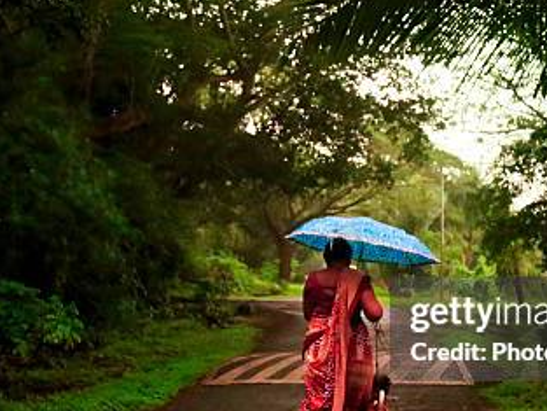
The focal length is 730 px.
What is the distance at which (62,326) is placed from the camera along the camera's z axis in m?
9.36

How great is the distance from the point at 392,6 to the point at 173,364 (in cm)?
953

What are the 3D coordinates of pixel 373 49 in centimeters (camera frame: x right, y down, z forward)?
(59, -92, 432)

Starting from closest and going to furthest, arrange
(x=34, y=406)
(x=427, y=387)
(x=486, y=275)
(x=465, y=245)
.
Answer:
(x=34, y=406) < (x=427, y=387) < (x=486, y=275) < (x=465, y=245)

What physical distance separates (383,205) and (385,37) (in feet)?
163

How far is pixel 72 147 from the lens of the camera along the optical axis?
37.8 feet

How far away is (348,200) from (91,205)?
136 feet

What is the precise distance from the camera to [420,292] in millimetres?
35042

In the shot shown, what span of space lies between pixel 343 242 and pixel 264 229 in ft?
140

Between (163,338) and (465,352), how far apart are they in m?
6.68

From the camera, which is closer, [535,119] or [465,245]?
[535,119]

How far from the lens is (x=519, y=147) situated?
618 inches

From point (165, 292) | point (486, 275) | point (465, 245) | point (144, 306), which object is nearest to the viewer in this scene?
point (144, 306)

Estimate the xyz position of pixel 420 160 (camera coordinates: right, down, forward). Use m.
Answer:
(5.05, -1.56, 24.96)

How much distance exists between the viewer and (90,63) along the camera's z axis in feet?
49.9

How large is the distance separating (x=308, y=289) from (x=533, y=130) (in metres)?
11.7

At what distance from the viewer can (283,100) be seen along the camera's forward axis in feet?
70.3

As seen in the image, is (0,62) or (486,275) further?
(486,275)

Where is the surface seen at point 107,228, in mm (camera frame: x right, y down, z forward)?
(-2606, 358, 11551)

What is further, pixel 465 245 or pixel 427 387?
pixel 465 245

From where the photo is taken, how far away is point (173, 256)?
17.2 metres

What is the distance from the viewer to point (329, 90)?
68.2ft

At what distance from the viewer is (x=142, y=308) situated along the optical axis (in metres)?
15.8
